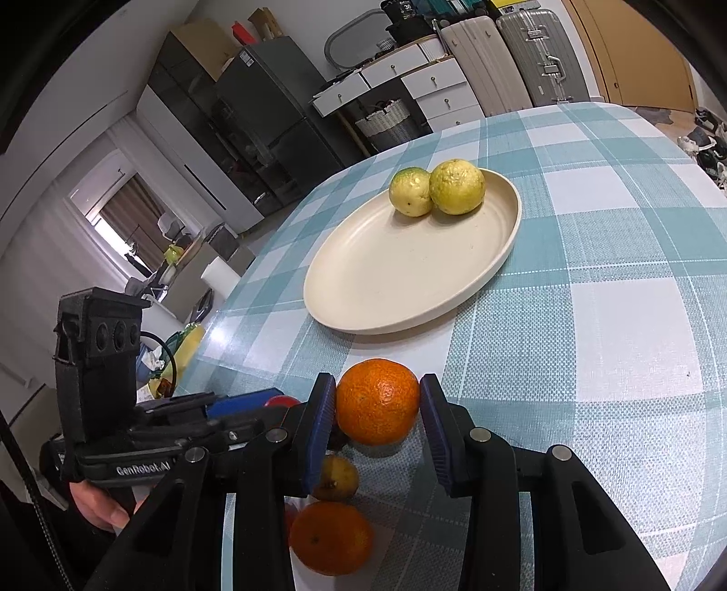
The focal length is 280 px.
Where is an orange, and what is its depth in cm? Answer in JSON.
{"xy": [377, 394], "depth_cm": 11.3}
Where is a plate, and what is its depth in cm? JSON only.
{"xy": [387, 272], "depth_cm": 23.3}
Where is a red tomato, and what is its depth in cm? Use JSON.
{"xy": [278, 401], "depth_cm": 17.1}
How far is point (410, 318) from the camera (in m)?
0.155
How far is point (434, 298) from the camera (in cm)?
18.6
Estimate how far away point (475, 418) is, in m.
0.126
